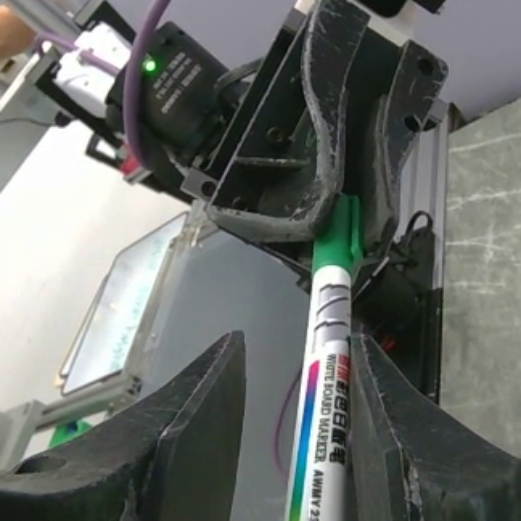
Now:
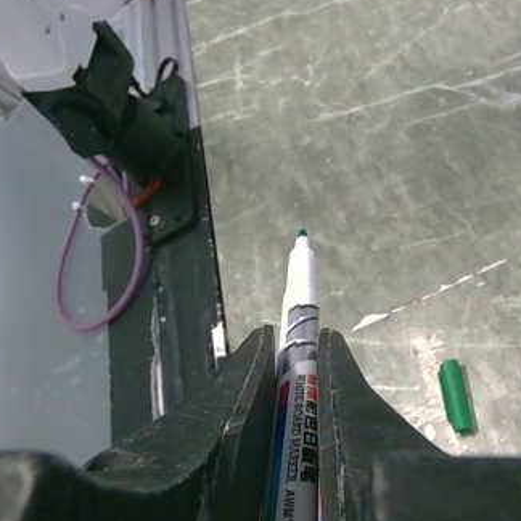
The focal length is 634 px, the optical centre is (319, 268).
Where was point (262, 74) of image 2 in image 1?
[515, 250]
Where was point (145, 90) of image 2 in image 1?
[395, 241]
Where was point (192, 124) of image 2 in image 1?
[434, 285]
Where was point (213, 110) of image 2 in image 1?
[458, 275]
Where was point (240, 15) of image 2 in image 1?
[501, 176]
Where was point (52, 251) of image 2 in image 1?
[285, 374]
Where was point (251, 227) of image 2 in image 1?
[477, 421]
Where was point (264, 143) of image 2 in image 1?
[505, 330]
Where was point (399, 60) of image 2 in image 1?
out of view
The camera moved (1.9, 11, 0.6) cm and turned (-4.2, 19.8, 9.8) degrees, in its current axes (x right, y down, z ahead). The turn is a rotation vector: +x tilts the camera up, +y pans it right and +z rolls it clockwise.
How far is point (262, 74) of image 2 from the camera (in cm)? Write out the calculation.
In image 1: (515, 250)
Lens distortion: small
Without the rotation = (515, 250) rotated by (4.2, -19.8, -9.8) degrees = (282, 191)
Shift in y = 191 - 74 = 117 px
Pixels from centre = 191 - 268 = -77 px
Depth = (focal length · move down - pixels from centre · move ahead) / shift = (634 · 11 - (-77) · 0.6) / 117 = (6974 - (-46.2)) / 117 = 7020.2 / 117 = 60.0 cm
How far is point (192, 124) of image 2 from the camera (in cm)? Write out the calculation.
In image 1: (434, 285)
Lens distortion: small
Without the rotation = (434, 285) rotated by (4.2, -19.8, -9.8) degrees = (211, 237)
Shift in y = 237 - 124 = 113 px
Pixels from centre = 237 - 268 = -31 px
Depth = (focal length · move down - pixels from centre · move ahead) / shift = (634 · 11 - (-31) · 0.6) / 113 = (6974 - (-18.6)) / 113 = 6992.6 / 113 = 61.9 cm
